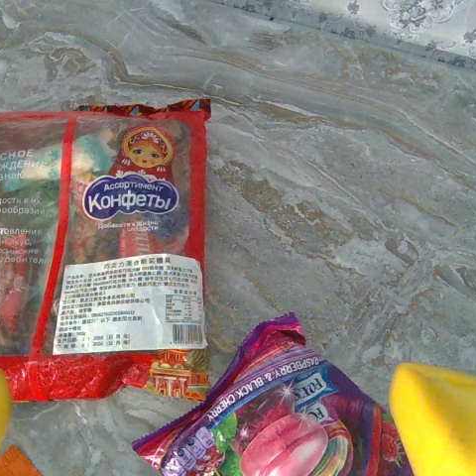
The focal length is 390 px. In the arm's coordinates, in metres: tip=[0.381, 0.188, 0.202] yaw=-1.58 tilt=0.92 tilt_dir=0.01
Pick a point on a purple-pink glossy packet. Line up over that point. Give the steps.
Purple-pink glossy packet: pixel (275, 427)
Spot straight below the gripper: (206, 415)
Offset right in the image ~ 0.038 m
Offset up in the image ~ -0.008 m
Image right, in the arm's axes = (cos(yaw), sin(yaw)) = (cos(-1.58), sin(-1.58)) = (-0.009, -1.000)
Image up, in the arm's axes = (-sin(yaw), cos(yaw)) = (1.000, -0.009)
Move = offset right * image right + offset up * image up = 0.038 * (-0.009, -1.000) + (-0.008) * (1.000, -0.009) = (-0.008, -0.038) m
Target = tip + move = (0.381, 0.188) + (-0.008, -0.038) = (0.373, 0.150) m
Length of the move = sqrt((-0.008)**2 + (-0.038)**2) = 0.039 m
Lined up before moving (within 0.02 m)? 0.039 >= 0.02, so no
